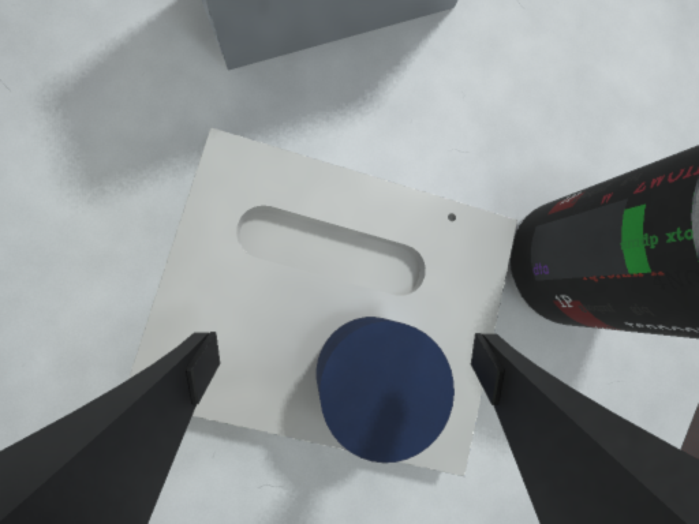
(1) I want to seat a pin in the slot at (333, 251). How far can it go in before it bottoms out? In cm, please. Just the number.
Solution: 1
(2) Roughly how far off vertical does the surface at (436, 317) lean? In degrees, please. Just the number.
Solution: 90
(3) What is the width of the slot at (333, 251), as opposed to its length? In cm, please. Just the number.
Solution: 3
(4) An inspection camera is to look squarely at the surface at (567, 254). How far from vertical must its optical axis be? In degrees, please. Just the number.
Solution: 90
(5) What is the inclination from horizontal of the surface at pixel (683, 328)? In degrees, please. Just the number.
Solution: 88
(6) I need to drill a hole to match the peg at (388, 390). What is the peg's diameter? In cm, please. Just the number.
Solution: 5
